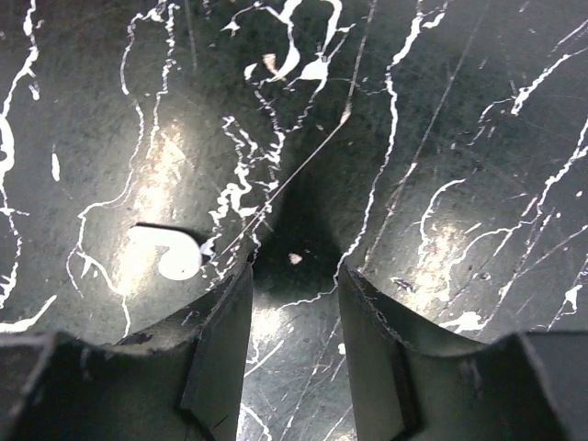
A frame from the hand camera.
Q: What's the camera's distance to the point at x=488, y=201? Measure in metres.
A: 0.146
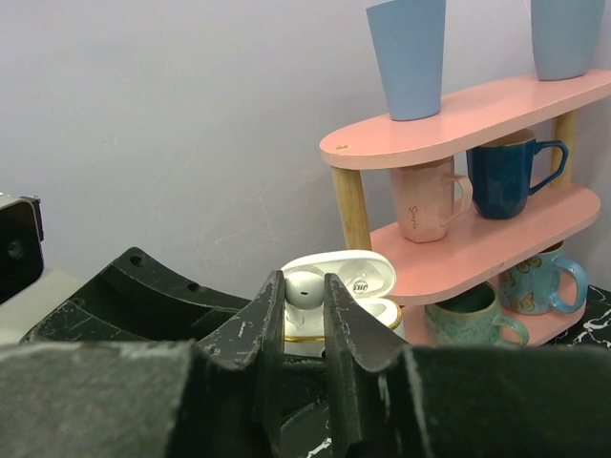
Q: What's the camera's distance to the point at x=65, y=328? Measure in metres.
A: 0.142
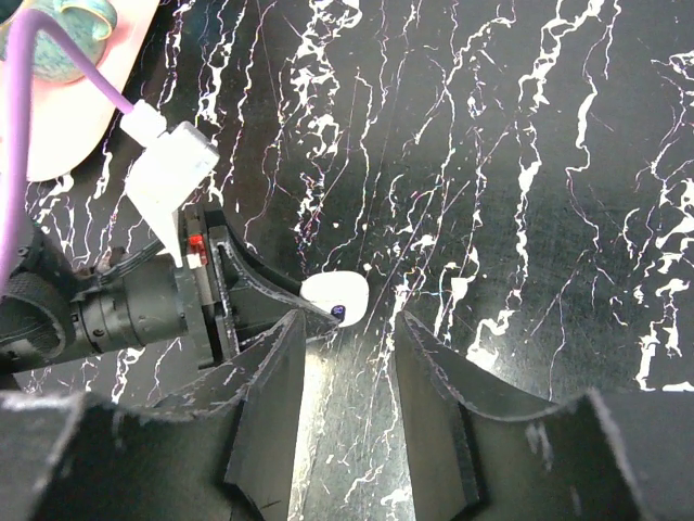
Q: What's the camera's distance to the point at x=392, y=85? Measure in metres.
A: 0.395
